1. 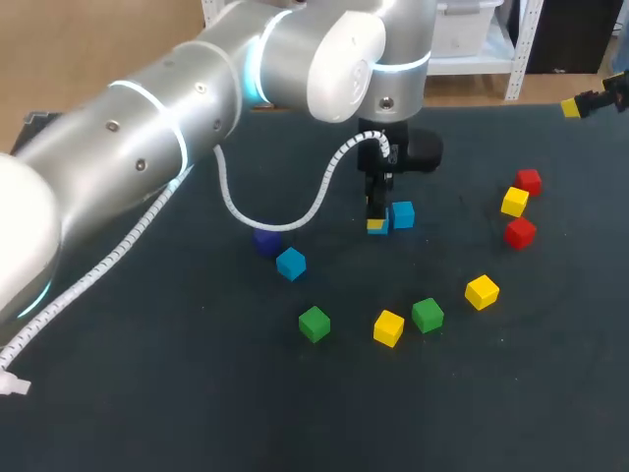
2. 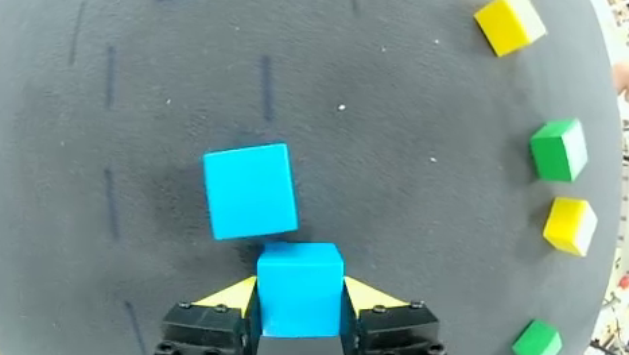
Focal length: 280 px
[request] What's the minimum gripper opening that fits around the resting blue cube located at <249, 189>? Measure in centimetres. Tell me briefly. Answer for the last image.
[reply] Probably around 3.1 centimeters.
